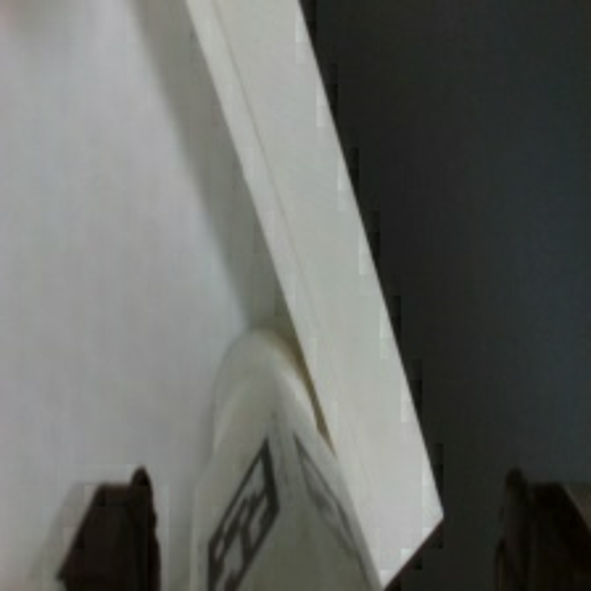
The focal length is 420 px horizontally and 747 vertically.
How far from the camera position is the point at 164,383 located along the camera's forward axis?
0.495ft

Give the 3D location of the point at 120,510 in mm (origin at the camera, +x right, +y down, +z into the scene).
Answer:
(-32, 22, 74)

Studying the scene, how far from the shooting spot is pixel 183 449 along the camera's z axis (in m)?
0.155

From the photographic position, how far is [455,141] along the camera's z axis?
16.1 centimetres

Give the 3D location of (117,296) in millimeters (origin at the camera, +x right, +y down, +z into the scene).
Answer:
(-63, 1, 145)

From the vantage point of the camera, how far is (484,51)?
0.158 meters

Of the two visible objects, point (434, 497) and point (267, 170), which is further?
point (434, 497)

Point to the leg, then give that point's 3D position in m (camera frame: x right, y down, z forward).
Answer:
(259, 489), at (-0.009, 0.025, 0.092)

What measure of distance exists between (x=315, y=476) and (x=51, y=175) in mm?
105

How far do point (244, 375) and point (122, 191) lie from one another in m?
0.055

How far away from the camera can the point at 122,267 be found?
0.472 ft

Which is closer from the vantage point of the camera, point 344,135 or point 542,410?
point 344,135

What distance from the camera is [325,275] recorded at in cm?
12.8

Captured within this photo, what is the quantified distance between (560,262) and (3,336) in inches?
8.35

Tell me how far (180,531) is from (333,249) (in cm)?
8.6

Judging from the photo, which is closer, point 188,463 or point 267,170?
point 267,170

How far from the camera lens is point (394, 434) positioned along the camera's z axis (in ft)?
0.453

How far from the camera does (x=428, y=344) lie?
16.9 centimetres
